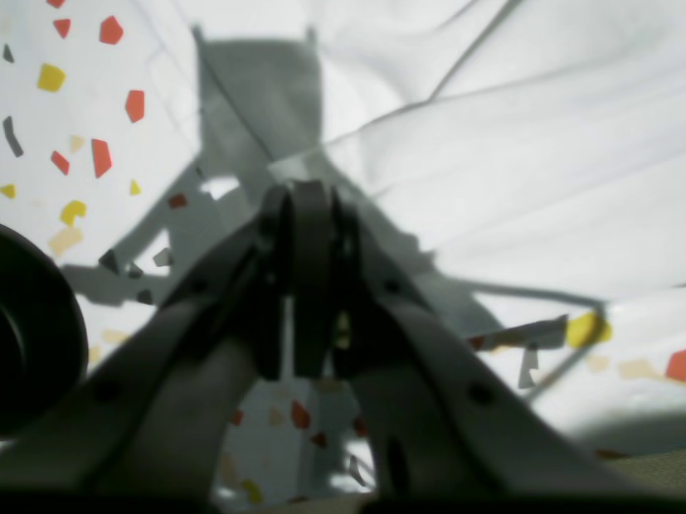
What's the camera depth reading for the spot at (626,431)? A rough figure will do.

About 15 centimeters from the camera.

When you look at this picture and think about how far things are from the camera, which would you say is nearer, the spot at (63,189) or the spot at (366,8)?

That would be the spot at (366,8).

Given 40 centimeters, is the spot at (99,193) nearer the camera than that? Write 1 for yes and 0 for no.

1

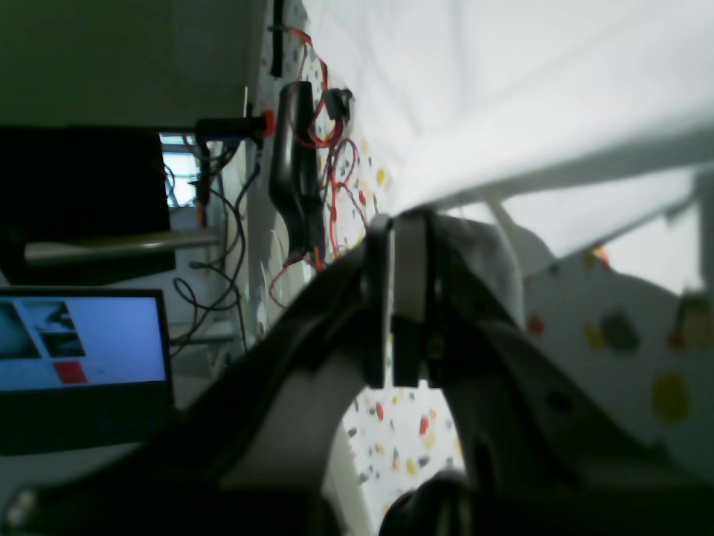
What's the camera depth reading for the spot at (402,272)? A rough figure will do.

About 9 centimeters from the camera.

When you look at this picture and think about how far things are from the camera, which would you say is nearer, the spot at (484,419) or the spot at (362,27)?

That would be the spot at (484,419).

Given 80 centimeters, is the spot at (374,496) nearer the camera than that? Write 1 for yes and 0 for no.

1

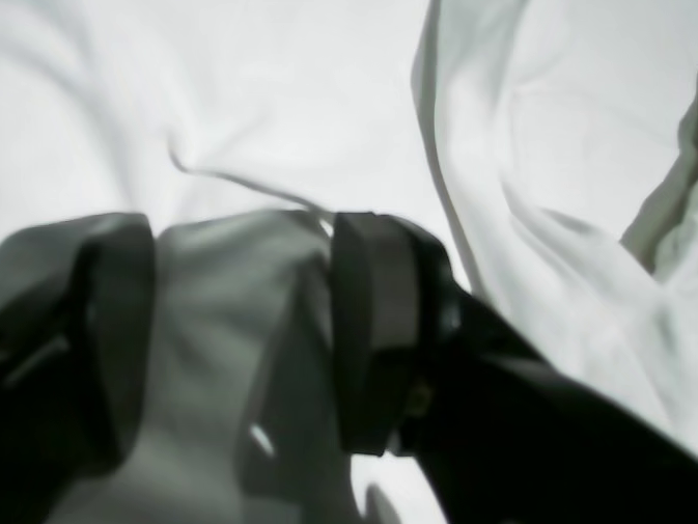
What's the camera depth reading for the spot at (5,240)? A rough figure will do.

About 10 centimeters from the camera.

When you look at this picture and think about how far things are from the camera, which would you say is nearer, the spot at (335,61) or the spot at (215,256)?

That would be the spot at (215,256).

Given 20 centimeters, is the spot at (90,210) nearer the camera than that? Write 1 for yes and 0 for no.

1

